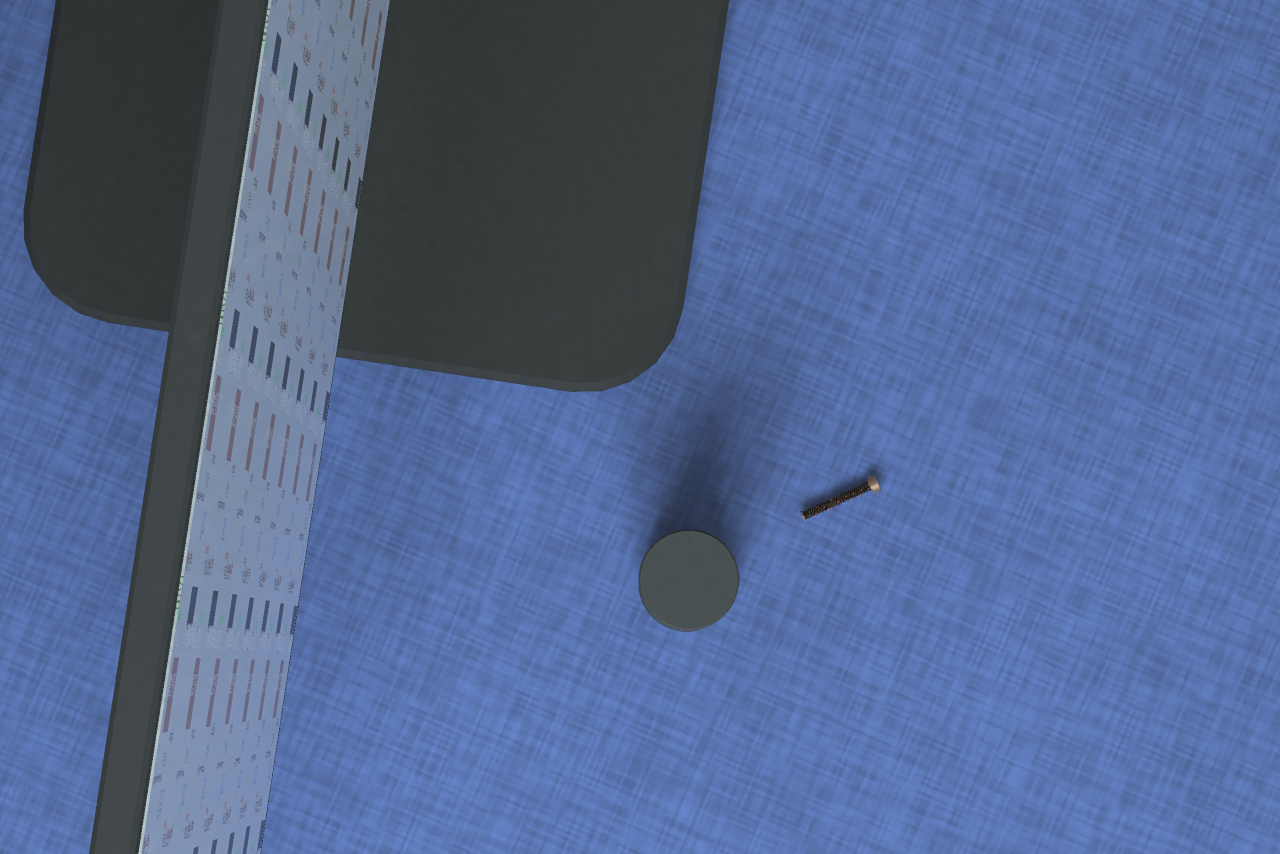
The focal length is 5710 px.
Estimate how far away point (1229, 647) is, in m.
1.457
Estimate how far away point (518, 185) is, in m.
1.452
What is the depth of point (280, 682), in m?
1.341
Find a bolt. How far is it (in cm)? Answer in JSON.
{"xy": [843, 497], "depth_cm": 145.5}
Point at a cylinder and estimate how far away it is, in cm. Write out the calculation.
Location: (688, 580)
Endpoints: (688, 529), (688, 631)
Size in the image = 631 − 529 = 102 px
Actual size ≈ 2.5 cm
Depth = focal length × actual size / size in the image = 5710 × 2.5 / 102 = 140.0 cm
